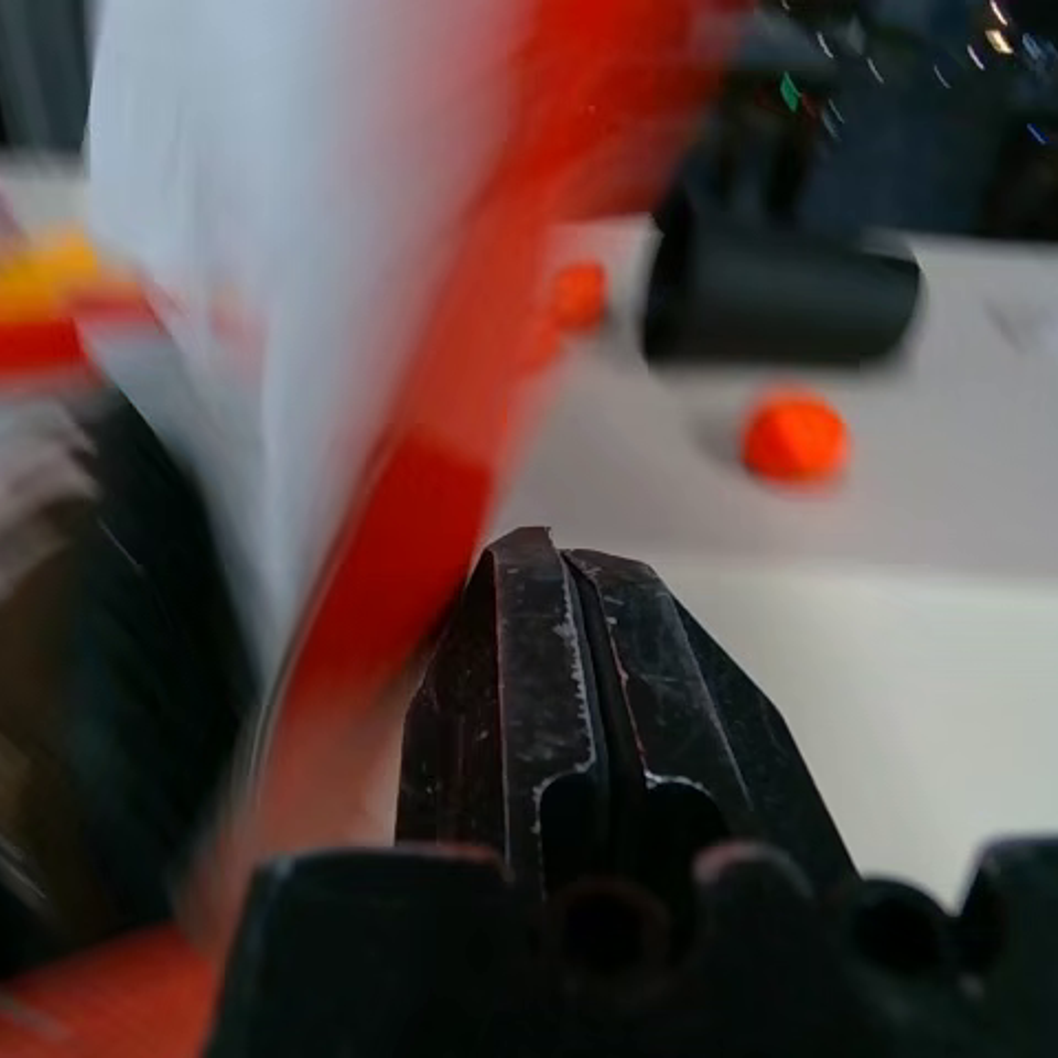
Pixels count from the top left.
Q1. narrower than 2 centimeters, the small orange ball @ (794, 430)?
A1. no

